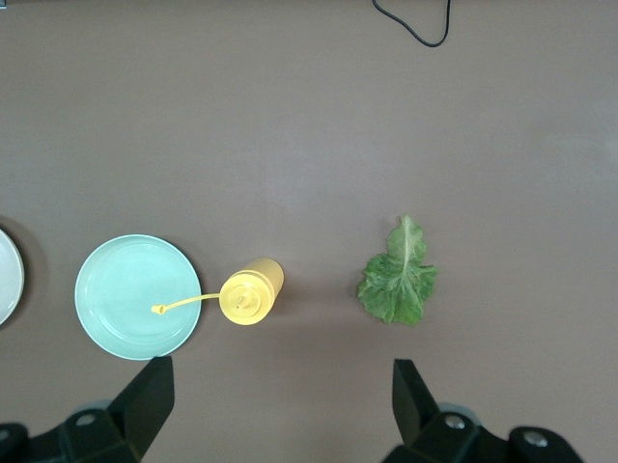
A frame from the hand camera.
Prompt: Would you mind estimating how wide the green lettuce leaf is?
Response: 0.107 m

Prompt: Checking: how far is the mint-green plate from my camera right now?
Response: 0.596 m

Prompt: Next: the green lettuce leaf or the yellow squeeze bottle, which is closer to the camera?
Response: the yellow squeeze bottle

